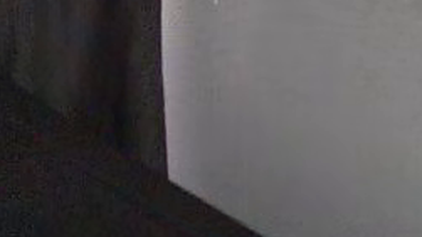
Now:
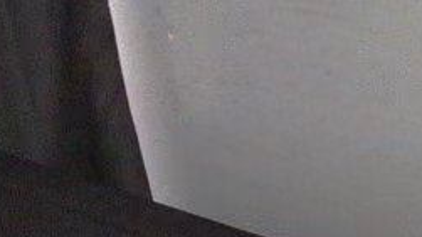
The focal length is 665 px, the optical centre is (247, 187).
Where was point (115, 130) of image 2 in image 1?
[143, 86]
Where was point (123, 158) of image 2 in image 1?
[146, 116]
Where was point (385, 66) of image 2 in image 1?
out of view
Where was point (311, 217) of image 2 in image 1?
[320, 210]
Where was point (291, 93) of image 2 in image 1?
[327, 87]
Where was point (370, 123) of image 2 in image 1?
[400, 136]
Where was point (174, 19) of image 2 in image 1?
out of view
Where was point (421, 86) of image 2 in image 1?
out of view
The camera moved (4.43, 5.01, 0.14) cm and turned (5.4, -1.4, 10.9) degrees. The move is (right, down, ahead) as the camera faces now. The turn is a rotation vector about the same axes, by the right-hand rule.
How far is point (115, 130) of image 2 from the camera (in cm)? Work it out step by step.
In image 1: (143, 86)
Lens distortion: small
Without the rotation = (143, 86) rotated by (-5.4, 1.4, -10.9) degrees = (149, 169)
Shift in y = 169 - 130 = 39 px
Pixels from centre = 169 - 187 = -18 px
Depth = (focal length * move down - pixels from centre * move ahead) / shift = (665 * 5.01 - (-18) * 0.14) / 39 = (3331.65 - (-2.52)) / 39 = 3334.17 / 39 = 85.5 cm
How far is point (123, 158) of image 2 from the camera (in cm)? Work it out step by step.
In image 1: (146, 116)
Lens distortion: small
Without the rotation = (146, 116) rotated by (-5.4, 1.4, -10.9) degrees = (157, 197)
Shift in y = 197 - 158 = 39 px
Pixels from centre = 197 - 187 = 10 px
Depth = (focal length * move down - pixels from centre * move ahead) / shift = (665 * 5.01 - 10 * 0.14) / 39 = (3331.65 - 1.4) / 39 = 3330.25 / 39 = 85.4 cm
